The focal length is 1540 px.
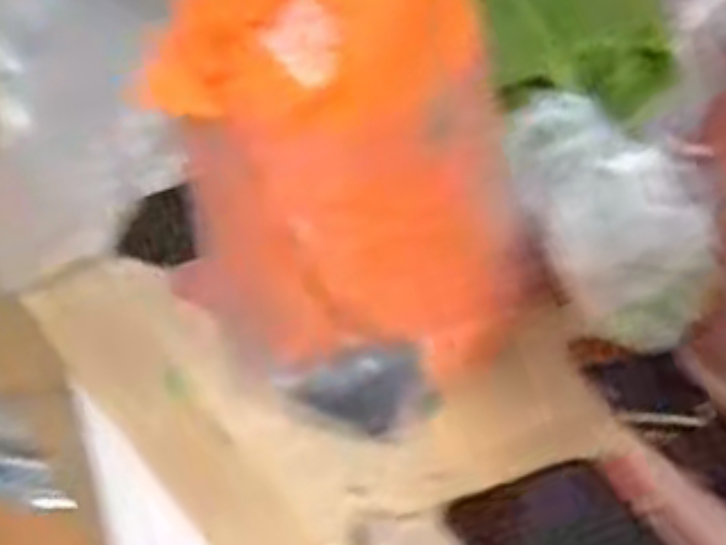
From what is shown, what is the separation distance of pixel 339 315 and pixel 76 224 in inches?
9.90

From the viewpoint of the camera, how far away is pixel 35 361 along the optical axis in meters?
0.884

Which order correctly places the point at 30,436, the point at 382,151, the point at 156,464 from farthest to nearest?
the point at 30,436
the point at 156,464
the point at 382,151

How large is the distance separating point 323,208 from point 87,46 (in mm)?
308

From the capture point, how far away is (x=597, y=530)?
2.184 ft

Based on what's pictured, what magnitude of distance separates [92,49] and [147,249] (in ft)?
0.455

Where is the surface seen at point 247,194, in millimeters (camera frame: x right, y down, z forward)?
(-51, -34, 682)

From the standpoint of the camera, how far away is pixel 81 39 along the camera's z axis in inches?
36.90

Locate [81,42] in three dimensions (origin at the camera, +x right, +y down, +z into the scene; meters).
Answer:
(-0.173, -0.141, 0.939)

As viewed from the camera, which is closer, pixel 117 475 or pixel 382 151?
pixel 382 151

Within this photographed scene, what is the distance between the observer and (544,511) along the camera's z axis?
0.683 metres

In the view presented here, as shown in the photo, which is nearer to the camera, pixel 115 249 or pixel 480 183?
pixel 480 183

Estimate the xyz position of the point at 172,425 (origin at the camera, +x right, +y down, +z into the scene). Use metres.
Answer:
(-0.098, 0.079, 0.792)

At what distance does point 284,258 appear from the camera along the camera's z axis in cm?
69.7

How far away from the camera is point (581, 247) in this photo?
0.738 metres

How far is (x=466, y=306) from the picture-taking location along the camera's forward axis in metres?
0.731

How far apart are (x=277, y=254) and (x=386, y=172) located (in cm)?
6.3

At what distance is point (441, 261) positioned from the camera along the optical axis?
0.718m

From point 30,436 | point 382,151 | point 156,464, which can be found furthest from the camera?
point 30,436

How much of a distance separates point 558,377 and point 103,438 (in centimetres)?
24.6

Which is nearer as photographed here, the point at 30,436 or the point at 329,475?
the point at 329,475

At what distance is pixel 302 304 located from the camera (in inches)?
27.83

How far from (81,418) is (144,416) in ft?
0.160
